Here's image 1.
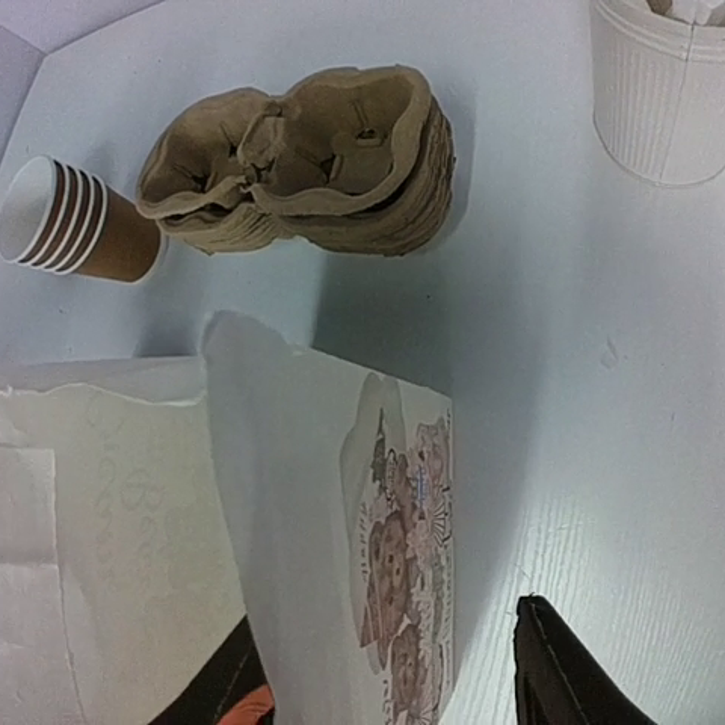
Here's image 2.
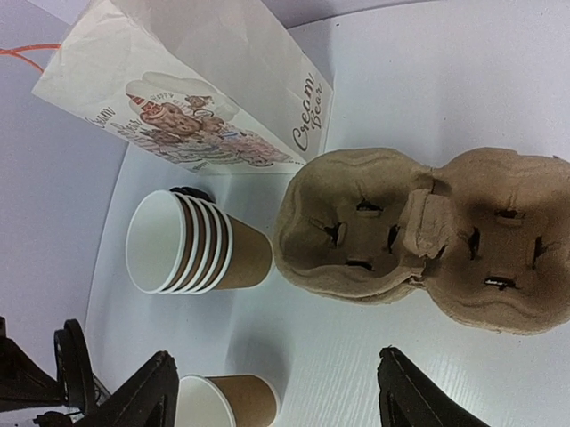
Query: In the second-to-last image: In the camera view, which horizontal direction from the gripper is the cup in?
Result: Right
